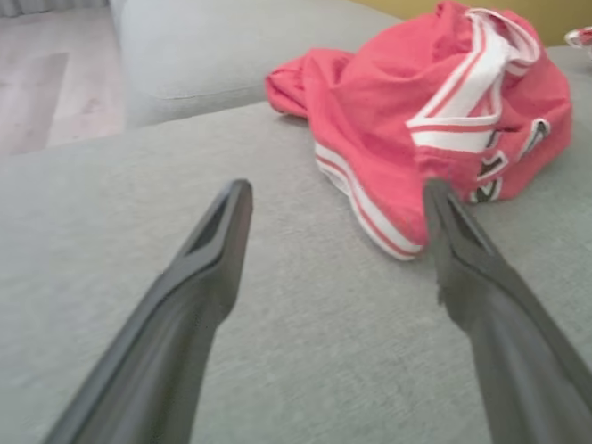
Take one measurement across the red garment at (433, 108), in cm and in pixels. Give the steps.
Physical size ≈ 16.9 cm
Opposite edges: (325, 175), (541, 43)
Size in pixels = √((541 − 325)² + (175 − 43)²) = 253 px
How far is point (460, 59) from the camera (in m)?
0.260
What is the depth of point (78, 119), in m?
1.365
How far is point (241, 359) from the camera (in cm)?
18.3
